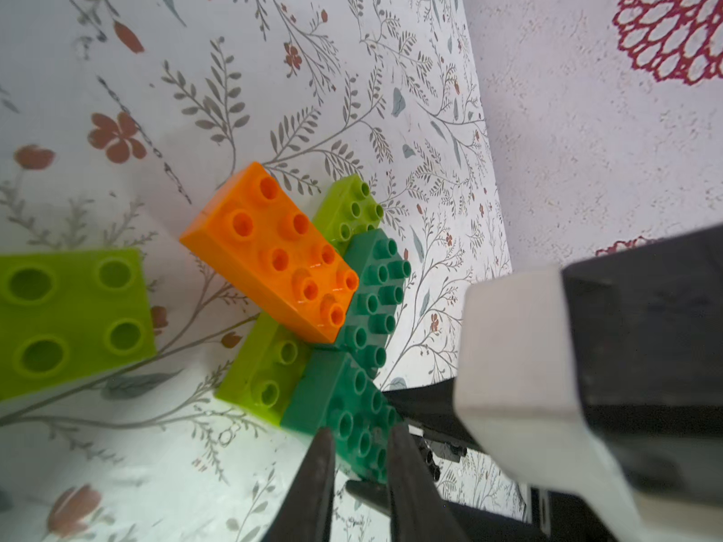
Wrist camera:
If the orange brick seen at (250, 234) were shoved to the right across the picture, would it head toward the edge or the middle?

the middle

From the camera's viewpoint, would 'go left of the lime green lego brick seen at (51, 315)' be a good hint for finding the orange brick seen at (250, 234)?

no

To tow the lime green lego brick seen at (51, 315) toward the nearer side edge of the picture, do you pull it left?

yes

